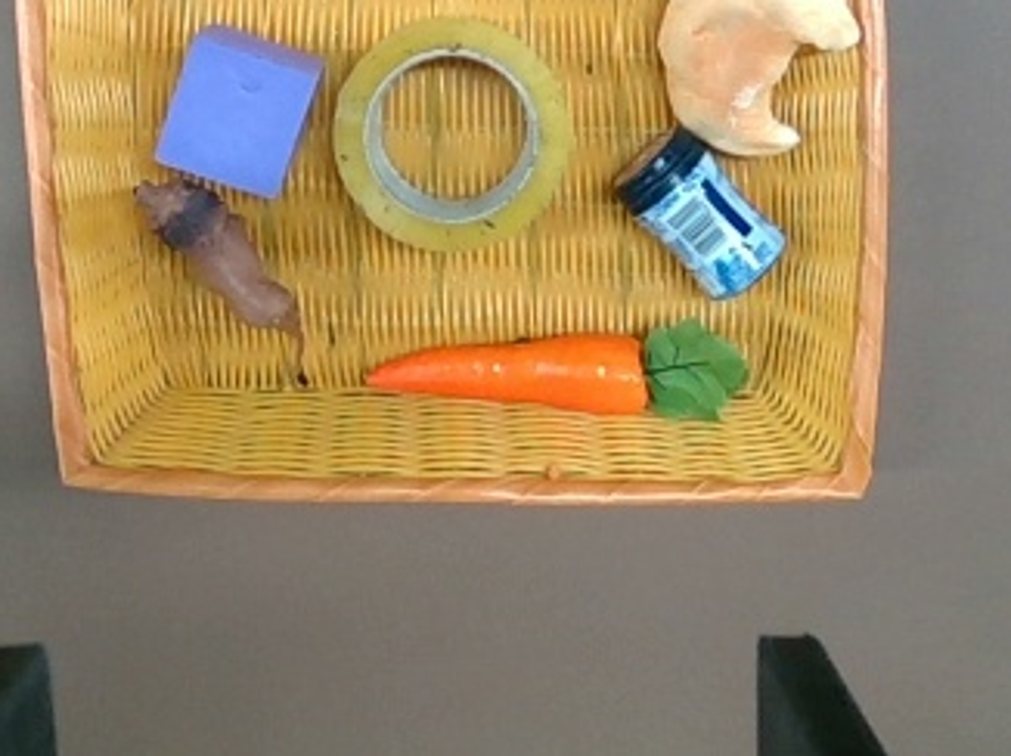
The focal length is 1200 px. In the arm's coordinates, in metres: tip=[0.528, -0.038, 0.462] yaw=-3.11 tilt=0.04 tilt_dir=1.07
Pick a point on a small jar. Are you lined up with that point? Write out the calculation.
Small jar: pixel (677, 187)
Spot straight below the gripper: (474, 215)
Gap right in the image ≈ 0.097 m
Gap up in the image ≈ 0.012 m
Image right, in the arm's axes = (cos(yaw), sin(yaw)) = (cos(-3.11), sin(-3.11)) = (-1.000, -0.032)
Image up, in the arm's axes = (-sin(yaw), cos(yaw)) = (0.032, -1.000)
Move = gap right × image right + gap up × image up = 0.097 × (-1.000, -0.032) + 0.012 × (0.032, -1.000) = (-0.097, -0.015) m
Target = tip + move = (0.528, -0.038) + (-0.097, -0.015) = (0.431, -0.053) m
Length of the move = √((-0.097)² + (-0.015)²) = 0.098 m
Lined up (within 0.02 m)? 0.098 ≥ 0.02, so no
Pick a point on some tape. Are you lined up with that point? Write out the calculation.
Tape: pixel (423, 218)
Spot straight below the gripper: (474, 215)
Gap right in the image ≈ -0.025 m
Gap up in the image ≈ -0.001 m
Image right, in the arm's axes = (cos(yaw), sin(yaw)) = (cos(-3.11), sin(-3.11)) = (-1.000, -0.032)
Image up, in the arm's axes = (-sin(yaw), cos(yaw)) = (0.032, -1.000)
Move = gap right × image right + gap up × image up = -0.025 × (-1.000, -0.032) + (-0.001) × (0.032, -1.000) = (0.025, 0.002) m
Target = tip + move = (0.528, -0.038) + (0.025, 0.002) = (0.553, -0.036) m
Length of the move = √(0.025² + 0.002²) = 0.025 m
Lined up (within 0.02 m)? 0.025 ≥ 0.02, so no
